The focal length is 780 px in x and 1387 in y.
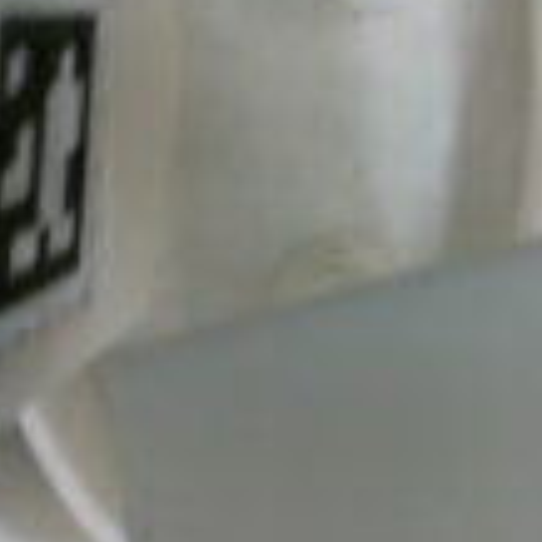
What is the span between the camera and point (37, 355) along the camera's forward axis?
10.4 centimetres

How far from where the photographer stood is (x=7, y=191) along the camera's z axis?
0.311ft

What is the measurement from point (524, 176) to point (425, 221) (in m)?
0.019

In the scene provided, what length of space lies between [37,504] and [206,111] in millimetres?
51

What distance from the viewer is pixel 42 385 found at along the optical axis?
4.18 inches

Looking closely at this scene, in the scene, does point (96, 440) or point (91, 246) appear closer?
point (91, 246)

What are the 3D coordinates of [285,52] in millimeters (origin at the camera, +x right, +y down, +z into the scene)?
(3, -23, 147)

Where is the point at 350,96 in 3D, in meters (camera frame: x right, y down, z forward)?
(0.015, -0.018, 0.147)

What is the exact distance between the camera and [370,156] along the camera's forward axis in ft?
0.487

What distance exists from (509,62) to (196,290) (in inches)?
2.49

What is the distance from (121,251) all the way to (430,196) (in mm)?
59

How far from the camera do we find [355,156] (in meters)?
0.149

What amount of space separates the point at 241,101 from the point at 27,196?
0.057m

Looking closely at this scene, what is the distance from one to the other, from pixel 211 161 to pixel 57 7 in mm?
52

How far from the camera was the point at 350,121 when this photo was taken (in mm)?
148

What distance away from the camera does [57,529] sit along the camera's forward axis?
0.144 m

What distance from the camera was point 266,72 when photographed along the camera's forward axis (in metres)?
0.148

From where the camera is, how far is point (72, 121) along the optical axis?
106mm

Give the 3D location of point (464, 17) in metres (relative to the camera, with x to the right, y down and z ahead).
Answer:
(0.036, -0.026, 0.143)
